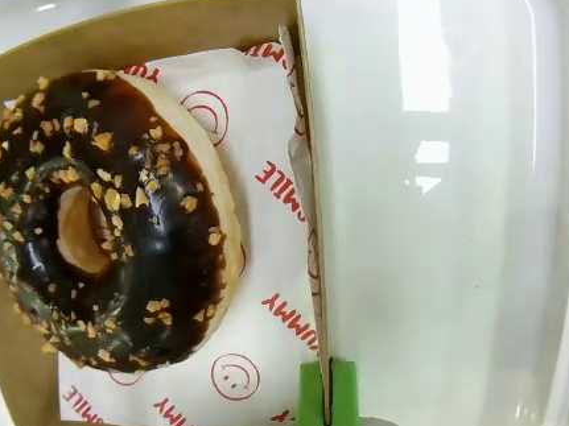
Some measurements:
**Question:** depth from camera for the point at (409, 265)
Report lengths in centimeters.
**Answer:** 14.0 centimeters

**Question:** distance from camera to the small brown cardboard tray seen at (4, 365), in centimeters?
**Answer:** 15.5 centimeters

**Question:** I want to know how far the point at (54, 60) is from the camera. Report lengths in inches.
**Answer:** 5.2 inches

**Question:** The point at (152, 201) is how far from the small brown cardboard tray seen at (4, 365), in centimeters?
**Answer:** 10.6 centimeters

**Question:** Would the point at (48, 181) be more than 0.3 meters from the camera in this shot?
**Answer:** nope

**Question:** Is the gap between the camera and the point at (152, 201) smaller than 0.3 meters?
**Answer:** yep

